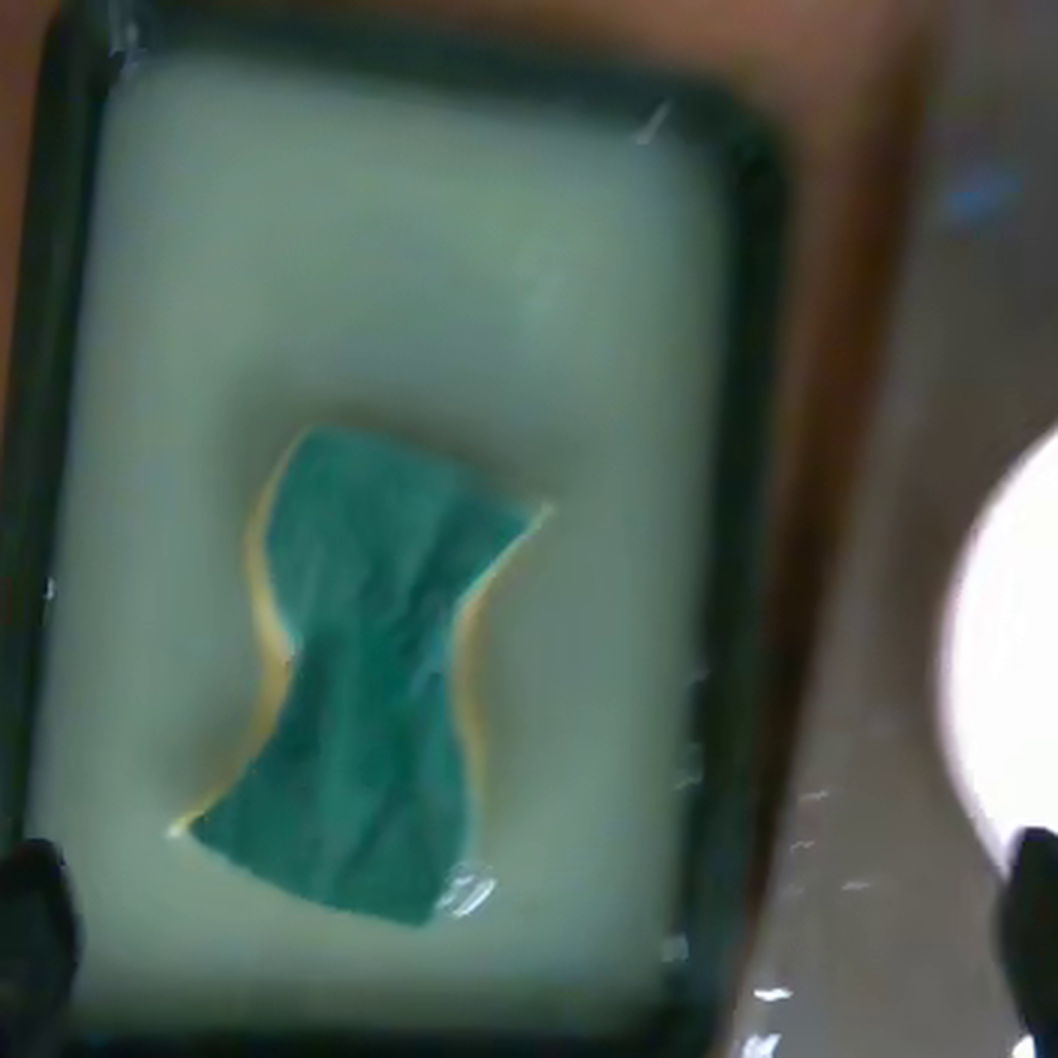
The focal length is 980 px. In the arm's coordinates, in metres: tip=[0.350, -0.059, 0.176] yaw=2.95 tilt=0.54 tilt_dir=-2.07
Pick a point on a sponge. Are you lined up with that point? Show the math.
Sponge: pixel (368, 668)
Spot straight below the gripper: (425, 704)
Error right in the picture ≈ -0.014 m
Error up in the picture ≈ 0.009 m
Picture right, in the arm's axes = (cos(yaw), sin(yaw)) = (cos(2.95), sin(2.95)) = (-0.982, 0.190)
Picture up, in the arm's axes = (-sin(yaw), cos(yaw)) = (-0.190, -0.982)
Move = error right × picture right + error up × picture up = -0.014 × (-0.982, 0.190) + 0.009 × (-0.190, -0.982) = (0.012, -0.011) m
Target = tip + move = (0.350, -0.059) + (0.012, -0.011) = (0.362, -0.070) m
Distance to move = √(0.012² + (-0.011)²) = 0.016 m
Lined up (within 0.02 m)? 0.016 < 0.02, so yes
